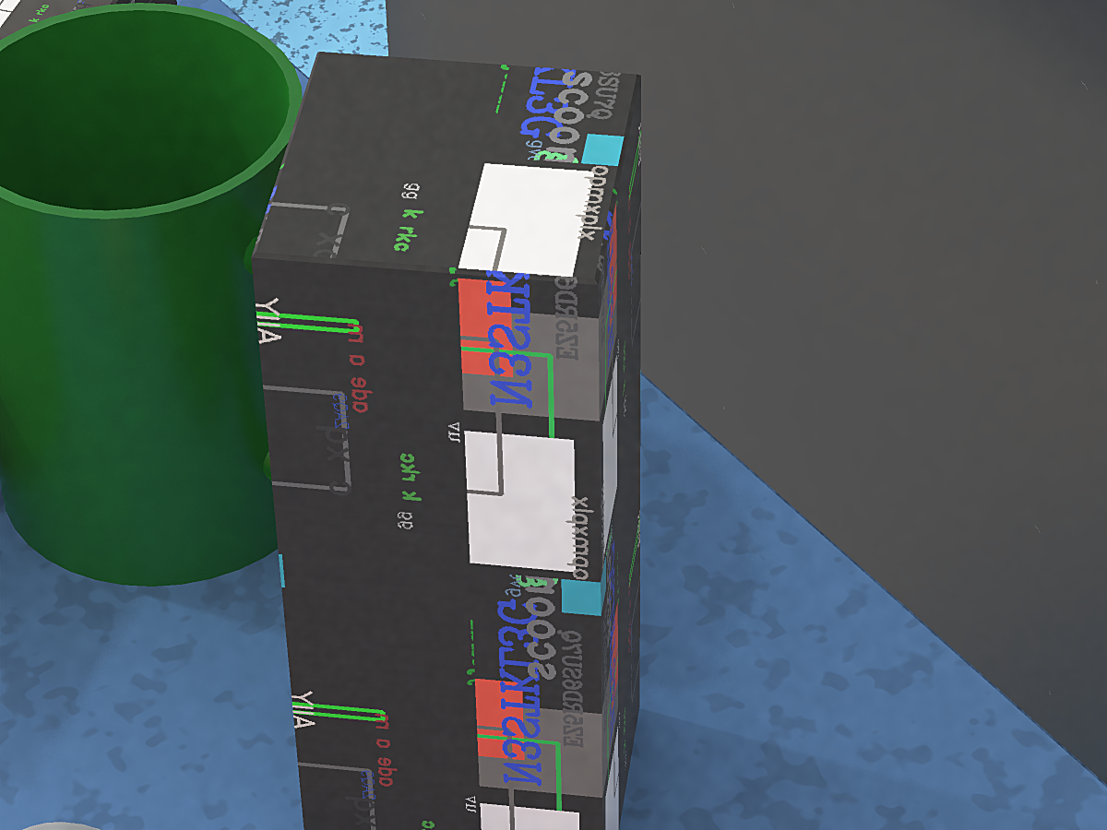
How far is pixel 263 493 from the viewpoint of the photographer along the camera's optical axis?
86.0 cm

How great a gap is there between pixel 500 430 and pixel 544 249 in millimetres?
41

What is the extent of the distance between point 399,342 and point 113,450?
0.176 m

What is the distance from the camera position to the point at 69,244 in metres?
0.795

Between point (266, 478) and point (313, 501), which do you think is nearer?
point (313, 501)

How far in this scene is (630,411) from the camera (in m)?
0.747

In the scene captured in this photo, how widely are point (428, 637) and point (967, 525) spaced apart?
333 millimetres

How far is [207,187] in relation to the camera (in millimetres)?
882

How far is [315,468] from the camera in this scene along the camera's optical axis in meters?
0.703

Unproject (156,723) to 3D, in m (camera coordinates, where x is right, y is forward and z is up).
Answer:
(-0.093, 0.831, -0.072)

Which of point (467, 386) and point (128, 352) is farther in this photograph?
point (128, 352)

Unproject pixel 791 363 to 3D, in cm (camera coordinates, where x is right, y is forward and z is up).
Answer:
(7.2, 107.7, 1.6)

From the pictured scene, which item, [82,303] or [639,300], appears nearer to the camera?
[639,300]

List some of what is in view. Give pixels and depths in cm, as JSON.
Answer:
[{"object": "box", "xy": [458, 441], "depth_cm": 69.3}]

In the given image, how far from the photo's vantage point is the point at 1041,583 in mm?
1009

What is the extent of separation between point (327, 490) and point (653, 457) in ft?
0.667

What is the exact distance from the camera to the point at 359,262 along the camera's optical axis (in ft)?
2.187

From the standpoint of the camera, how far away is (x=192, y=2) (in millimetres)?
1049
